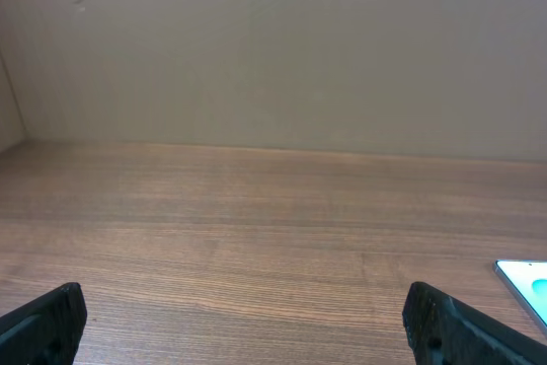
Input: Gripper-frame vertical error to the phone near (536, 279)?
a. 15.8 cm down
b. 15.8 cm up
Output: a
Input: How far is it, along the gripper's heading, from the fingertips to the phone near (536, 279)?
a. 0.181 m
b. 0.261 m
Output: a
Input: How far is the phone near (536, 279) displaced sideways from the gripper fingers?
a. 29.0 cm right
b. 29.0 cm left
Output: a
